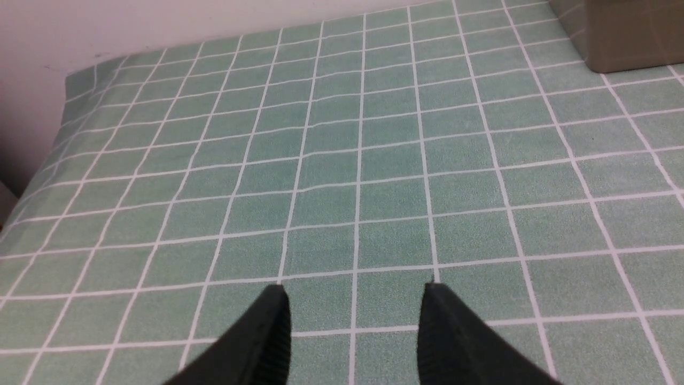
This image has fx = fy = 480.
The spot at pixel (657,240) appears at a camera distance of 0.266 meters.
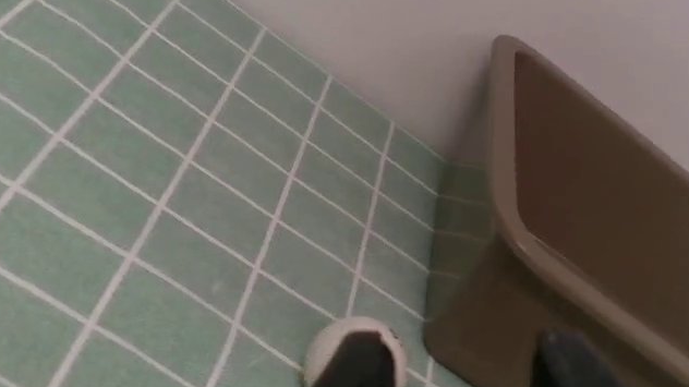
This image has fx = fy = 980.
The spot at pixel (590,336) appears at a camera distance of 0.412 meters.
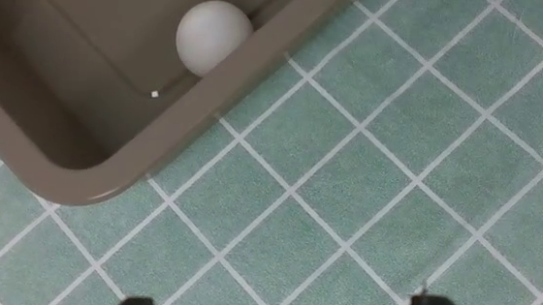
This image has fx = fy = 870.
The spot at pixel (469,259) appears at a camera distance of 0.405 meters.
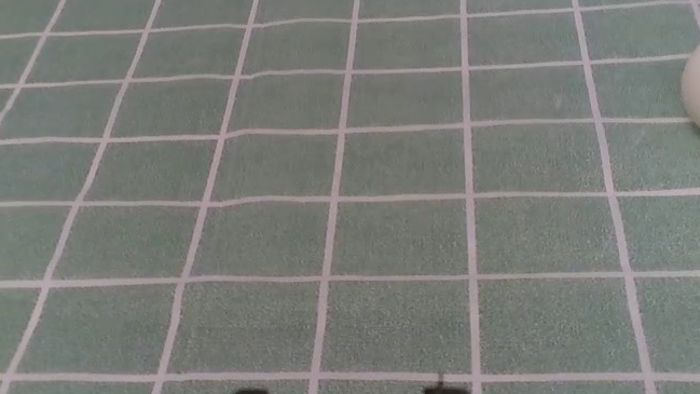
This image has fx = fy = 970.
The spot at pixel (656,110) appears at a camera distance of 0.367 meters.
